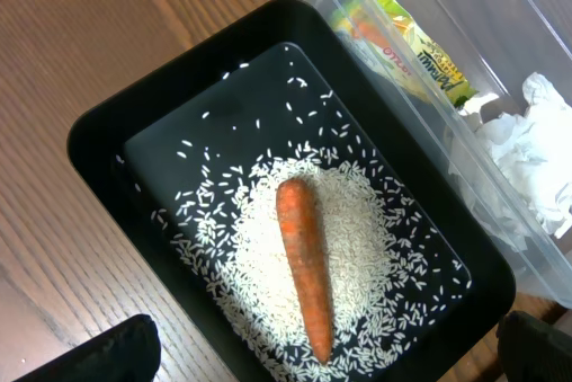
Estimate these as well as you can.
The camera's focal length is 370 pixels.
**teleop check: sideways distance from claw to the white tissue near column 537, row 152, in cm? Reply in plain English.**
Centering the tool tip on the white tissue near column 537, row 152 calls for a sideways translation of 16.4 cm to the right.

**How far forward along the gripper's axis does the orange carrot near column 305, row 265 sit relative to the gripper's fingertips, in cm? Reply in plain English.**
The forward offset of the orange carrot near column 305, row 265 from the gripper's fingertips along the gripper's axis is 13.3 cm.

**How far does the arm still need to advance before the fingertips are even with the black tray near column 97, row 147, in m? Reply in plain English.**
Counting only the direction the gripper points, the black tray near column 97, row 147 is ahead of the jaw tips by 0.161 m.

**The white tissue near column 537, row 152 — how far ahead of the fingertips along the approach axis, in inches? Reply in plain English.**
Along the tool axis, the white tissue near column 537, row 152 sits beyond the tool tip by 7.8 in.

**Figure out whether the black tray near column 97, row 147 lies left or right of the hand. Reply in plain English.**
To bring the tool in line with the black tray near column 97, row 147, nudge it left.

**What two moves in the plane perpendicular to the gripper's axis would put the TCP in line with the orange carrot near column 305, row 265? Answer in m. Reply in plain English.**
To center the orange carrot near column 305, row 265 on the tool axis, the gripper moves 0.013 m to the left and 0.074 m down.

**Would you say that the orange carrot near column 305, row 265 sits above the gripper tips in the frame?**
Yes.

